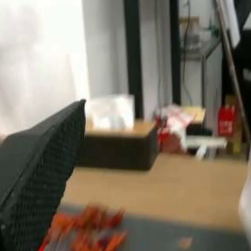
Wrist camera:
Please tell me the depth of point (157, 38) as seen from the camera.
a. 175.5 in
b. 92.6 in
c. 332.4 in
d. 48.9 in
d
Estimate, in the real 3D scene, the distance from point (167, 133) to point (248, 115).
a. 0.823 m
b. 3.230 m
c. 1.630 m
c
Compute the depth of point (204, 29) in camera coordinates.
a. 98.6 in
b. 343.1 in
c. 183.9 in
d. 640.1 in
a
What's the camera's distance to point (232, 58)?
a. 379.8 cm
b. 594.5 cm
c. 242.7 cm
c
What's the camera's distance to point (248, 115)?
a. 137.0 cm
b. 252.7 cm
b
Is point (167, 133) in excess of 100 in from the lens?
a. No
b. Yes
a
